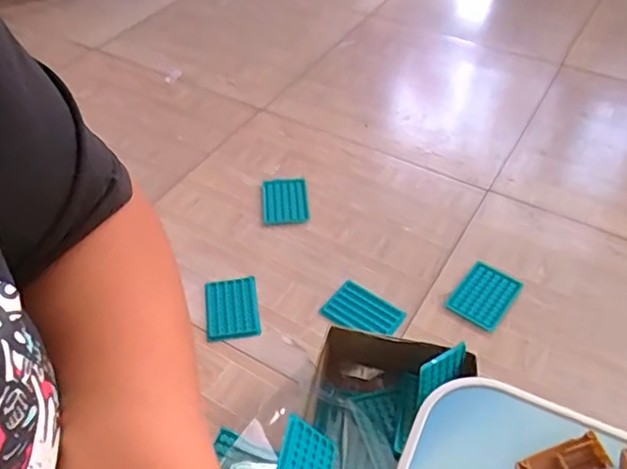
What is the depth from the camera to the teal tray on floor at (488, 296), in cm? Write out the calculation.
Edge pixels: (497, 269), (466, 320)
Real size across the line of sight ~ 10.9 cm
Apparent size = sqrt((497 - 466)**2 + (320 - 269)**2) = 60 px
Focal length ~ 570 px
Depth = focal length * real size / apparent size = 570 * 10.9 / 60 = 103.5 cm
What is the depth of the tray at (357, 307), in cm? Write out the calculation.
Edge pixels: (331, 295), (395, 332)
Real size across the line of sight ~ 12.8 cm
Apparent size = sqrt((395 - 331)**2 + (332 - 295)**2) = 74 px
Depth = focal length * real size / apparent size = 570 * 12.8 / 74 = 98.6 cm
